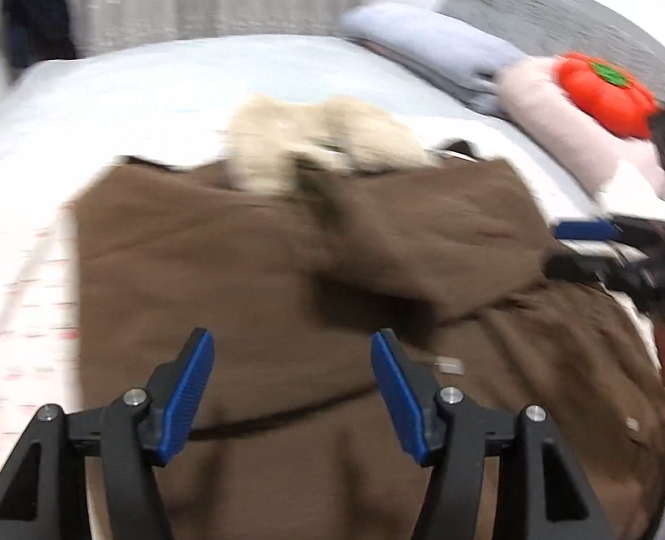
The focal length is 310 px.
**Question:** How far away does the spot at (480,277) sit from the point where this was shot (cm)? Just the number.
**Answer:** 27.7

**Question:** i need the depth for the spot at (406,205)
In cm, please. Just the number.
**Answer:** 32.7

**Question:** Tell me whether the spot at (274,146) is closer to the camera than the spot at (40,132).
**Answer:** yep

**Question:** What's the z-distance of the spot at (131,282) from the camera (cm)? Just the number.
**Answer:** 19.9

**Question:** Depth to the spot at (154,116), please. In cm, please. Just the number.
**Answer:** 43.2

